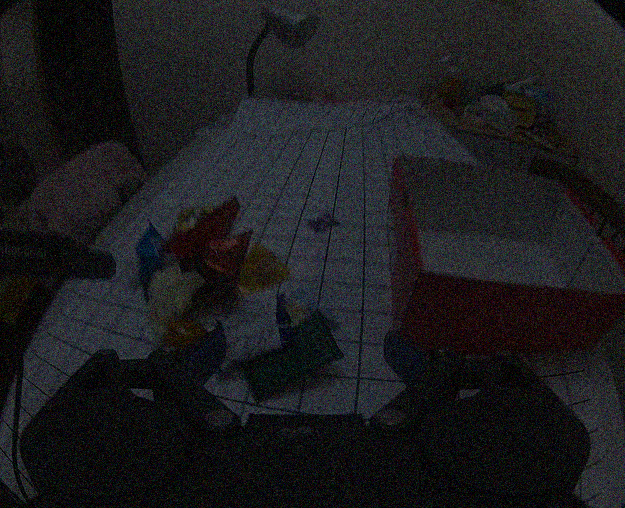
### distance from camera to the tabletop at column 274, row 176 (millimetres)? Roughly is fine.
546

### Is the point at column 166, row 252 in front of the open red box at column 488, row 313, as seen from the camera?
No.

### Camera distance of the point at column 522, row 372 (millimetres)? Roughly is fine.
69

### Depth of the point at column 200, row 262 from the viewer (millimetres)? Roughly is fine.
290

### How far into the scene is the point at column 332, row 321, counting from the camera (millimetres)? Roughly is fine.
282

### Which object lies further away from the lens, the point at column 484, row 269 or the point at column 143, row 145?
point at column 143, row 145

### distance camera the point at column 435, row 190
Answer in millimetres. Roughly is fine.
352

